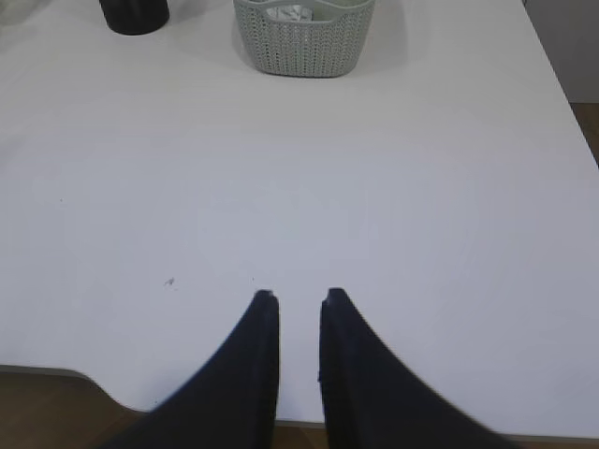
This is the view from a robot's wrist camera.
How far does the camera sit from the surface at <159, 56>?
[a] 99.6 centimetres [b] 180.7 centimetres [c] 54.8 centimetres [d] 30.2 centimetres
c
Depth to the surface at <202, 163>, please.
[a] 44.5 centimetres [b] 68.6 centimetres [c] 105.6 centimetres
a
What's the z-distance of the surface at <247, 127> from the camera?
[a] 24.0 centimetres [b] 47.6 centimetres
b
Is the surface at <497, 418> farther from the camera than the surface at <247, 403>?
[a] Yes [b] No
a
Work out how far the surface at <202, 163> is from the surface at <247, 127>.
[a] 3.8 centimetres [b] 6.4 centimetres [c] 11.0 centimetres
b
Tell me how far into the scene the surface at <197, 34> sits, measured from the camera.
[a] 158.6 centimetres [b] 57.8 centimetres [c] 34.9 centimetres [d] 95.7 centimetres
b
